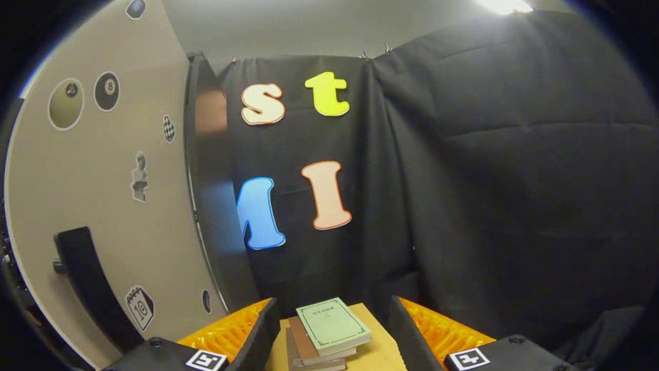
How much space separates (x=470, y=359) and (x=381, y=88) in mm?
1152

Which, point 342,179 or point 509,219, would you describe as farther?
point 342,179

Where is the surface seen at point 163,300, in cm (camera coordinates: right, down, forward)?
(-18.4, 13.5, 16.9)

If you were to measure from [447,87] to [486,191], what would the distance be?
46.0 centimetres

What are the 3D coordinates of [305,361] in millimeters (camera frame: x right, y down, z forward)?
(-69, 538, 445)

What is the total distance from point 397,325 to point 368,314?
2.579 ft

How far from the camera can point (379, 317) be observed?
2.882 ft

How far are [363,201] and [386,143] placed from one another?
0.303 metres

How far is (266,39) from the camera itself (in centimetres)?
95.8

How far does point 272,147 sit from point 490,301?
1.042 metres

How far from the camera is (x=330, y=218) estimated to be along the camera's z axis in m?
0.895

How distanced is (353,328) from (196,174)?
58.9 centimetres

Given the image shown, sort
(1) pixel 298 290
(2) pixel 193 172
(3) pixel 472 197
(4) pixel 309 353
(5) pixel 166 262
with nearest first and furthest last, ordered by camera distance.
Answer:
1. (5) pixel 166 262
2. (2) pixel 193 172
3. (4) pixel 309 353
4. (3) pixel 472 197
5. (1) pixel 298 290

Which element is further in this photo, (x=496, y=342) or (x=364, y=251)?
(x=364, y=251)

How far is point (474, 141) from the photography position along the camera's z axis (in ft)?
2.141

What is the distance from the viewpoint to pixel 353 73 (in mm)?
1031

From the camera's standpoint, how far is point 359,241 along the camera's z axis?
928 mm

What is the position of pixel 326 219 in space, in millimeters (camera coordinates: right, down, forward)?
(-10, 153, 889)

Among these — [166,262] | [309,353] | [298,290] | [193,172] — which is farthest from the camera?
[298,290]

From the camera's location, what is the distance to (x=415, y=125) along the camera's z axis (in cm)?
85.9

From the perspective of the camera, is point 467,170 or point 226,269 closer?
point 226,269

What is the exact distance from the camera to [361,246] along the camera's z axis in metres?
0.923

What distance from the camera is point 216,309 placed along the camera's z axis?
30.3cm
